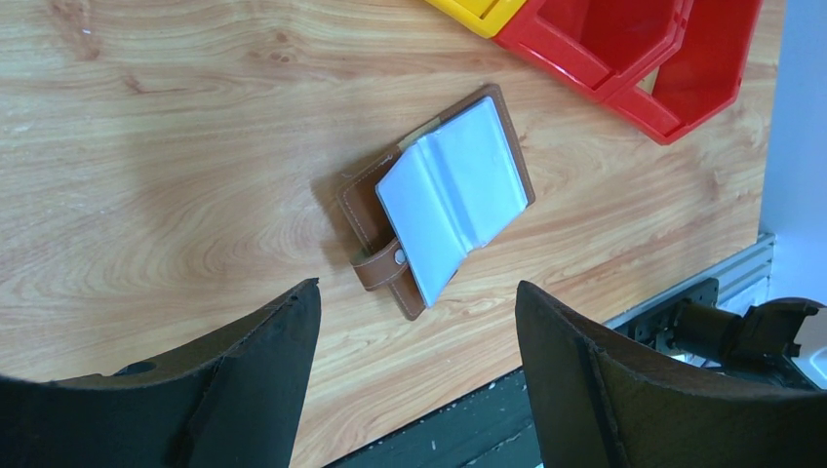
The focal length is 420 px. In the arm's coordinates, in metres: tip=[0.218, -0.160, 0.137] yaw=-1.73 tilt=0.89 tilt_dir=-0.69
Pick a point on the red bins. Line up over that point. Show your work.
Red bins: at (585, 59)
Where the gripper would land: (304, 236)
Gap right in the picture ≈ 0.195 m
Gap up in the picture ≈ 0.122 m
Picture right, in the arm's axes = (cos(yaw), sin(yaw)) = (cos(-1.73), sin(-1.73)) = (-0.159, -0.987)
Picture up, in the arm's axes = (-sin(yaw), cos(yaw)) = (0.987, -0.159)
Move = gap right × picture right + gap up × picture up = 0.195 × (-0.159, -0.987) + 0.122 × (0.987, -0.159) = (0.089, -0.212) m
New position = tip + move = (0.218, -0.160) + (0.089, -0.212) = (0.307, -0.372) m
Distance to move = √(0.089² + (-0.212)²) = 0.230 m
Lined up before the move (within 0.02 m)? 0.230 ≥ 0.02, so no
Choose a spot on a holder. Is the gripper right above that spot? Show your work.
Holder: at (449, 200)
Where the gripper would land: (304, 236)
Gap right in the picture ≈ 0.099 m
Gap up in the picture ≈ 0.021 m
Picture right, in the arm's axes = (cos(yaw), sin(yaw)) = (cos(-1.73), sin(-1.73)) = (-0.159, -0.987)
Picture up, in the arm's axes = (-sin(yaw), cos(yaw)) = (0.987, -0.159)
Move = gap right × picture right + gap up × picture up = 0.099 × (-0.159, -0.987) + 0.021 × (0.987, -0.159) = (0.005, -0.101) m
New position = tip + move = (0.218, -0.160) + (0.005, -0.101) = (0.223, -0.261) m
Distance to move = √(0.005² + (-0.101)²) = 0.101 m
Lined up (within 0.02 m)? 0.101 ≥ 0.02, so no
